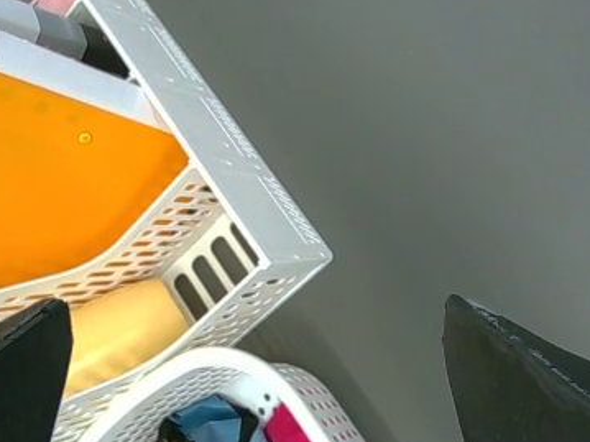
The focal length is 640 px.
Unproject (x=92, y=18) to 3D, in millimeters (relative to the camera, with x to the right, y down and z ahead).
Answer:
(-146, -146, 455)

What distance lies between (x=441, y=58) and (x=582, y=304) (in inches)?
6.81

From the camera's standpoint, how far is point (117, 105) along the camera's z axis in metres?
0.403

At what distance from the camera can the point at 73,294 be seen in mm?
457

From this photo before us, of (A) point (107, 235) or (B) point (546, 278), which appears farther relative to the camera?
(A) point (107, 235)

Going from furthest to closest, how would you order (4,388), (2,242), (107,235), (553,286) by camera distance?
1. (107,235)
2. (2,242)
3. (553,286)
4. (4,388)

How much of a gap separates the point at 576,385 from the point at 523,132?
0.324 meters

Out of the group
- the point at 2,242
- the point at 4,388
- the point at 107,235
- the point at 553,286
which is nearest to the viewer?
the point at 4,388

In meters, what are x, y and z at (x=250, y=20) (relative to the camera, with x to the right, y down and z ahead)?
(-0.034, -0.151, 0.486)

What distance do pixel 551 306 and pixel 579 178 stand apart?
0.076 meters

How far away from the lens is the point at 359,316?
44.2cm

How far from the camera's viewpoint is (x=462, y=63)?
0.412 meters

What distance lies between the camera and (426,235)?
421mm

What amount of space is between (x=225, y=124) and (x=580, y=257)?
0.254 metres

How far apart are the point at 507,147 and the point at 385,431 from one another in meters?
0.200

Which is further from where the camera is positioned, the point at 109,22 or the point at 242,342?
the point at 242,342

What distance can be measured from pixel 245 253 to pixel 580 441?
40.1cm

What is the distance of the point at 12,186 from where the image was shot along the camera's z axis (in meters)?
0.393

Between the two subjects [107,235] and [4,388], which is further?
[107,235]

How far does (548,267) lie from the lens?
0.387m

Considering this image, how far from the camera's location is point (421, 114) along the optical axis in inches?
16.68

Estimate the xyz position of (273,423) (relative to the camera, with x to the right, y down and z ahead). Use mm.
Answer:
(-16, 145, 459)

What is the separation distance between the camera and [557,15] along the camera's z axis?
0.387m
